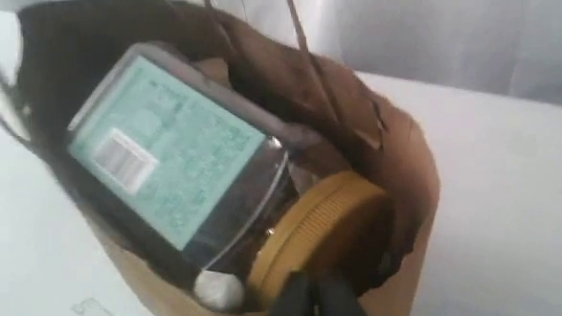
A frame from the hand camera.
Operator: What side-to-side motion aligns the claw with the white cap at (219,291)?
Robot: Roughly 34 millimetres left.
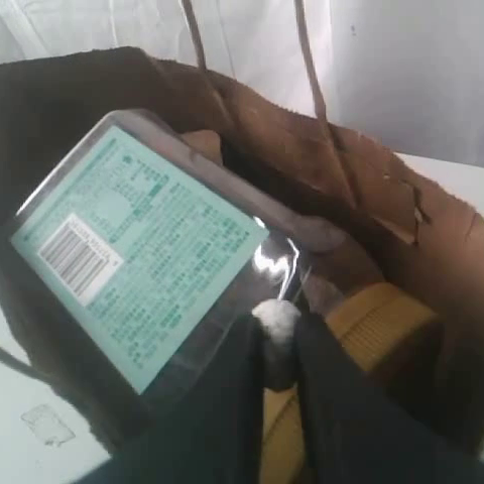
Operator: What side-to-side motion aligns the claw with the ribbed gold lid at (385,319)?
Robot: Roughly 38 millimetres right.
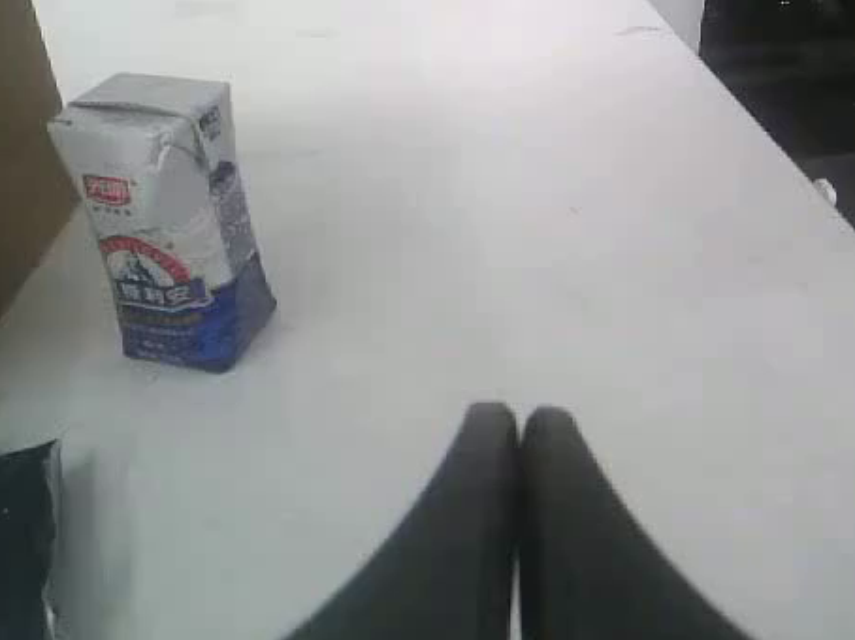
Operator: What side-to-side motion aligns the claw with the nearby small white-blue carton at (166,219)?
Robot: Roughly 117 millimetres left.
